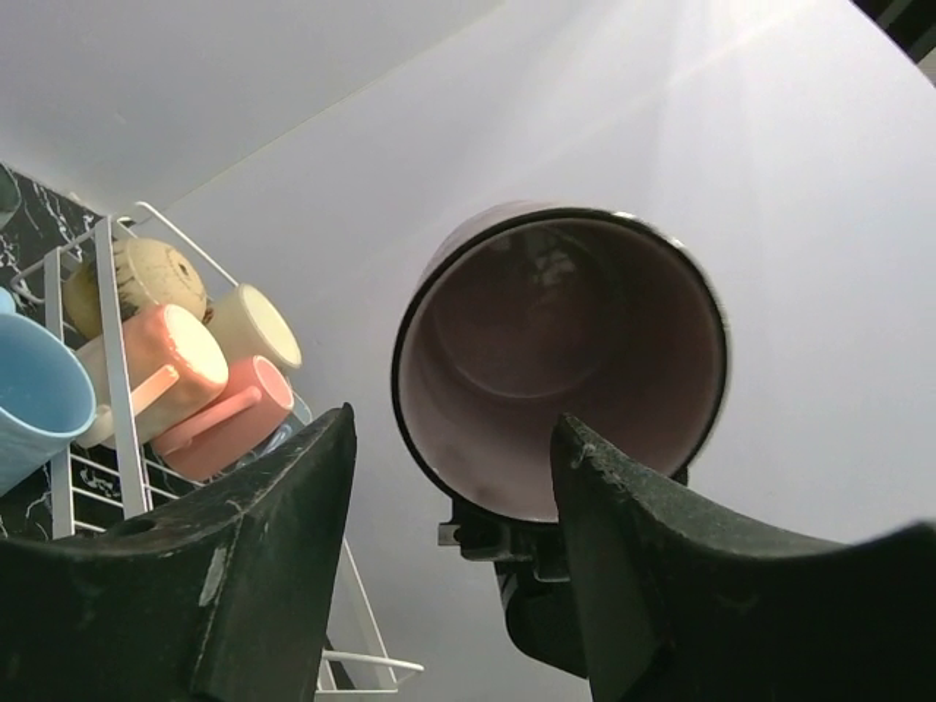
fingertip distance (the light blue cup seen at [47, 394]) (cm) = 34.7
